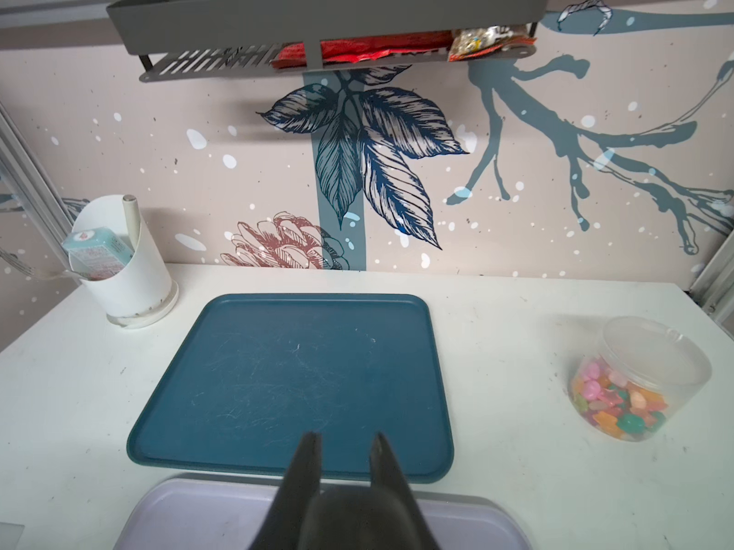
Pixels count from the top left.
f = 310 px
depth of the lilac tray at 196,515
Approximately 11.8 inches
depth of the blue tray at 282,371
Approximately 16.8 inches
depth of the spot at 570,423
Approximately 15.0 inches
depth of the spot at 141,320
Approximately 19.3 inches
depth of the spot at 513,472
Approximately 13.4 inches
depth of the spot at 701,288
Approximately 22.0 inches
